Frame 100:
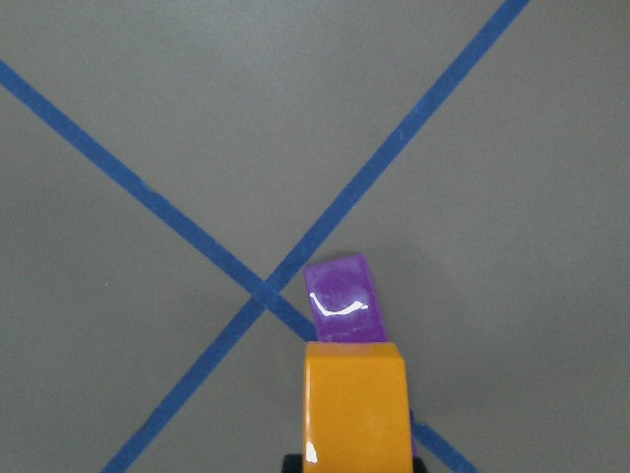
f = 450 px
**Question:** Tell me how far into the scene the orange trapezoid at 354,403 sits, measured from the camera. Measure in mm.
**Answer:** approx. 140 millimeters

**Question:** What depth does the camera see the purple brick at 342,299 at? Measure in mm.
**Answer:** approx. 211 millimeters

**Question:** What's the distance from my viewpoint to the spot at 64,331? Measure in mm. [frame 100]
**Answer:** approx. 242 millimeters

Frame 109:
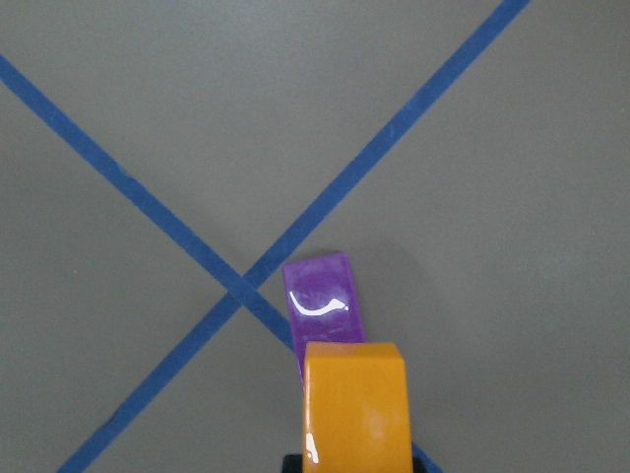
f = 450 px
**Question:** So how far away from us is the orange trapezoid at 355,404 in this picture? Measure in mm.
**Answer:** approx. 139 millimeters

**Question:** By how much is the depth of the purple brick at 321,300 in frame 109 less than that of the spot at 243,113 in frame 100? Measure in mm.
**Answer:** 36 millimeters

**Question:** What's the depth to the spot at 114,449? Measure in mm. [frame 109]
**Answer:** approx. 230 millimeters

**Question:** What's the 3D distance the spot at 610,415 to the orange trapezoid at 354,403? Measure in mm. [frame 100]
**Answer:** approx. 171 millimeters

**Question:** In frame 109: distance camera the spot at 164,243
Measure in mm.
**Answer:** approx. 228 millimeters

